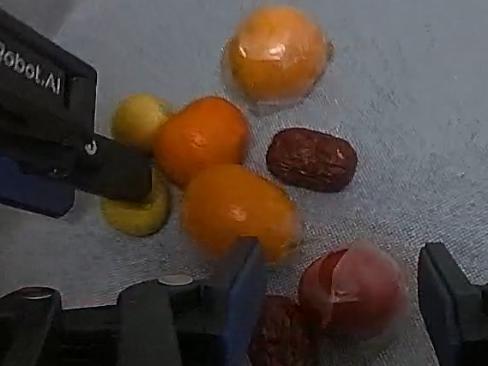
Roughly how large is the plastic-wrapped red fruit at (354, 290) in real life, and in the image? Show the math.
Physical span ≈ 3.0 cm
Opposite edges: (323, 257), (388, 328)
Apparent span = sqrt((388 - 323)^2 + (328 - 257)^2) = 96 px
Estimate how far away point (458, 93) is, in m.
0.258
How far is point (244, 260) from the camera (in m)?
0.117
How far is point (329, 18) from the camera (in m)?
0.297
